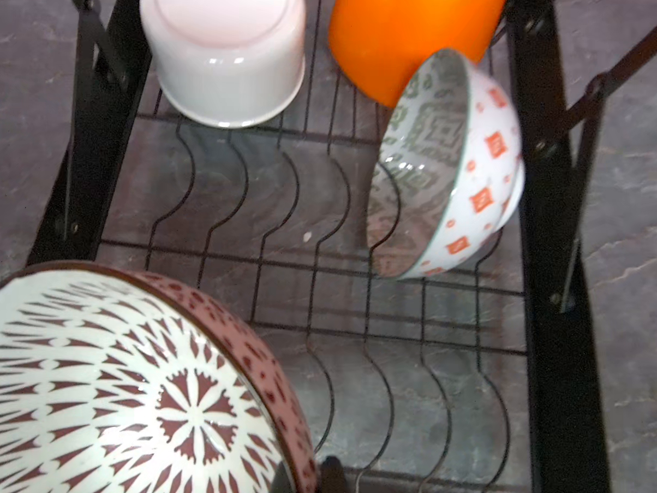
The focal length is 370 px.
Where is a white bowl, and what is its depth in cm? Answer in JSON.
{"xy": [223, 4], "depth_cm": 22.0}
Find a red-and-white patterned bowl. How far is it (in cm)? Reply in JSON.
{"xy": [121, 421], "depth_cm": 13.6}
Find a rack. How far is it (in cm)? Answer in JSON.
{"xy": [463, 352], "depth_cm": 25.1}
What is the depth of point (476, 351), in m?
0.252
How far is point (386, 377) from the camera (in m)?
0.243
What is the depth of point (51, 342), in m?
0.116
